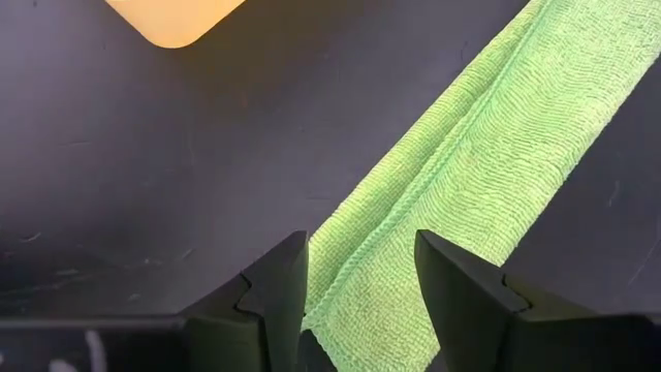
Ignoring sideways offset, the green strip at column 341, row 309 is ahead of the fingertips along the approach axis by 34mm.
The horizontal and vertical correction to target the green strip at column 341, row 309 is 6mm to the left and 53mm down.
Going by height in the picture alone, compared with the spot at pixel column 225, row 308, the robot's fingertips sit higher.
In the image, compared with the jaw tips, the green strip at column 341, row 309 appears lower.
